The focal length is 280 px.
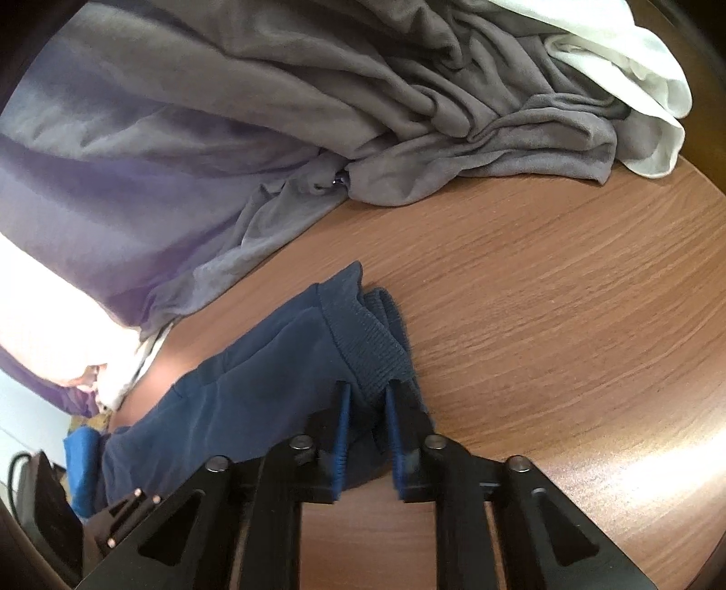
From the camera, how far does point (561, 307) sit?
4.30 inches

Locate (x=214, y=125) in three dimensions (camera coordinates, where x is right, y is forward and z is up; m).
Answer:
(-0.128, 0.172, 0.155)

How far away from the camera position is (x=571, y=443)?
0.260 ft

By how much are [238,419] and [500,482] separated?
16.7cm

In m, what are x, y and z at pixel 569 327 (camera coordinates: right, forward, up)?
(0.091, 0.103, -0.007)

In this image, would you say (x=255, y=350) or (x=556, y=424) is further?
(x=255, y=350)

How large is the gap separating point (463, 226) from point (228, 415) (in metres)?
0.208

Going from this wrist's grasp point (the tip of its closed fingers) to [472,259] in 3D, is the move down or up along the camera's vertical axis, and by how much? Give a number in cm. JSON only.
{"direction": "up", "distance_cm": 6.6}

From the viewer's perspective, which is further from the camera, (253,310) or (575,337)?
(253,310)

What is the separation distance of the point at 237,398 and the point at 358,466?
4.14 inches

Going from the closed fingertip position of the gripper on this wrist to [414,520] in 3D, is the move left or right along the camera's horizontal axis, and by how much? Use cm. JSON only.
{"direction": "right", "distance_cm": 1.9}

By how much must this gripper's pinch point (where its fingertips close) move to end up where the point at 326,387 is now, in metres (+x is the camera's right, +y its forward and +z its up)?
(-0.022, 0.012, -0.003)

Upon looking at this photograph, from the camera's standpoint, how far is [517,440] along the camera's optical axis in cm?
9.3

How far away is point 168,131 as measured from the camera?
0.501ft

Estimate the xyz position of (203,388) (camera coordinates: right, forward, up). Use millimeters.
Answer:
(-144, 210, -67)

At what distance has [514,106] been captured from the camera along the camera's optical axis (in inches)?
5.22

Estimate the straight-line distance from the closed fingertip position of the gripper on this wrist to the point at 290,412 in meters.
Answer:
0.053

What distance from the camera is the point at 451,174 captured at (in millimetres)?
182

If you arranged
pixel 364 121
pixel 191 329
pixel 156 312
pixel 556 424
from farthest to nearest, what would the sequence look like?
pixel 156 312, pixel 191 329, pixel 364 121, pixel 556 424

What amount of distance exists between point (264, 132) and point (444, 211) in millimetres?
168

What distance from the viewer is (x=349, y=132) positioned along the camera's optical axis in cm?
17.8

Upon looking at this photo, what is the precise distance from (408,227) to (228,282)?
0.233 meters

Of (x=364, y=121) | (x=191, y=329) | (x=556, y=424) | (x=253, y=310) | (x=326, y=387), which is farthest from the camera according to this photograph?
(x=191, y=329)

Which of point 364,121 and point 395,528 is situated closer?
point 395,528

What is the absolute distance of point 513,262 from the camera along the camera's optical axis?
136mm

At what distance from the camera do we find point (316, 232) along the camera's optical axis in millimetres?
270

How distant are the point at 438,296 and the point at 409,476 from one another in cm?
10.4
